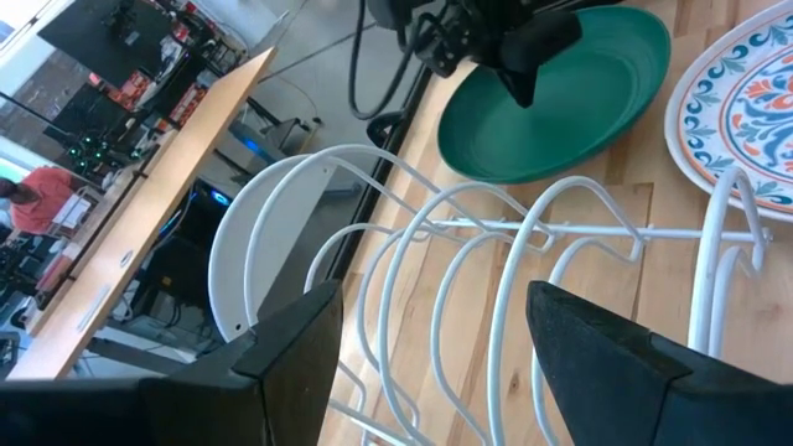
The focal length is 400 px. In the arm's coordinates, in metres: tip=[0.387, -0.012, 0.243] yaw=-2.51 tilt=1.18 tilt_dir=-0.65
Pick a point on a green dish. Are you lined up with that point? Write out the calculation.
Green dish: at (508, 144)
Where the gripper would land, going straight down: below the picture
Gap right in the picture ≈ -0.011 m
Gap up in the picture ≈ 0.334 m
Picture right, in the arm's axes = (cos(yaw), sin(yaw)) = (cos(-2.51), sin(-2.51)) = (-0.807, -0.590)
Picture up, in the arm's axes = (-sin(yaw), cos(yaw)) = (0.590, -0.807)
Move = gap right × picture right + gap up × picture up = -0.011 × (-0.807, -0.590) + 0.334 × (0.590, -0.807) = (0.206, -0.263) m
New position = tip + move = (0.387, -0.012) + (0.206, -0.263) = (0.593, -0.275) m
Length of the move = √(0.206² + (-0.263)²) = 0.334 m
Lined up (within 0.02 m)? 0.334 ≥ 0.02, so no
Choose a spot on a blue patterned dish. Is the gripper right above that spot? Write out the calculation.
Blue patterned dish: at (727, 123)
Where the gripper would land, going straight down: below the picture
Gap right in the picture ≈ 0.163 m
Gap up in the picture ≈ 0.226 m
Picture right, in the arm's axes = (cos(yaw), sin(yaw)) = (cos(-2.51), sin(-2.51)) = (-0.807, -0.590)
Picture up, in the arm's axes = (-sin(yaw), cos(yaw)) = (0.590, -0.807)
Move = gap right × picture right + gap up × picture up = 0.163 × (-0.807, -0.590) + 0.226 × (0.590, -0.807) = (0.002, -0.279) m
New position = tip + move = (0.387, -0.012) + (0.002, -0.279) = (0.389, -0.291) m
Length of the move = √(0.002² + (-0.279)²) = 0.279 m
Lined up (within 0.02 m)? 0.279 ≥ 0.02, so no
